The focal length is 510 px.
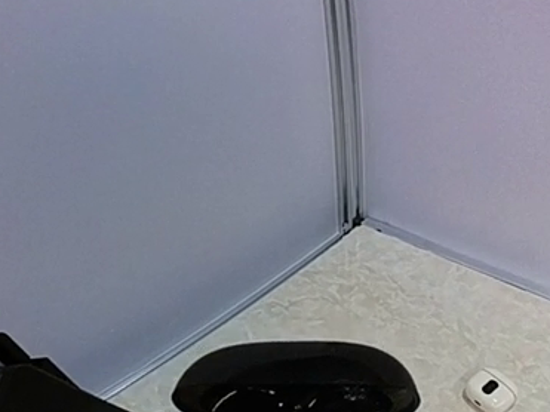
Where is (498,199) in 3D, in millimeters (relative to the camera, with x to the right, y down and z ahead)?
(296, -6, 626)

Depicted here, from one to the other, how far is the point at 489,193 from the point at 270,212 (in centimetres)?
30.2

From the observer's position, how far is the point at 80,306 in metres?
0.521

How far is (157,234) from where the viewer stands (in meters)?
0.571

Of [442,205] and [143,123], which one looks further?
[442,205]

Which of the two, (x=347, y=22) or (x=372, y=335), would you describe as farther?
(x=347, y=22)

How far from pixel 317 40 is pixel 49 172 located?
409 mm

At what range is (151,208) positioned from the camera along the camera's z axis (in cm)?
55.6

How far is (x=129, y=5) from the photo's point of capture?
1.503 ft

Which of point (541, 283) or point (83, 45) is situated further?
point (541, 283)

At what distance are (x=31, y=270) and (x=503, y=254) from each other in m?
0.590

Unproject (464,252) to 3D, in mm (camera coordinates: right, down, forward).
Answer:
(274, 69, 695)

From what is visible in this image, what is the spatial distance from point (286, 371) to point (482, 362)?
0.494 meters

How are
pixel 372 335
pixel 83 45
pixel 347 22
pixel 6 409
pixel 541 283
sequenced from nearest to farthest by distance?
pixel 6 409, pixel 83 45, pixel 372 335, pixel 541 283, pixel 347 22

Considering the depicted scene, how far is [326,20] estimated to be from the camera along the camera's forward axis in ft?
2.206

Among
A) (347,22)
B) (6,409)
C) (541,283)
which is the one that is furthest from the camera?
(347,22)

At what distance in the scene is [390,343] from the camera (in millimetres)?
564

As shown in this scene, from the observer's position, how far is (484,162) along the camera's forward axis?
0.621m

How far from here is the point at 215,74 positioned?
1.850ft

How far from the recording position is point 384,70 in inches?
26.44

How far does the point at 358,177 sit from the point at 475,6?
336mm

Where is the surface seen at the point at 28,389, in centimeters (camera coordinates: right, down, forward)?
(-7.1, 5.5, 13.0)

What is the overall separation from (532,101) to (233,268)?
440 millimetres
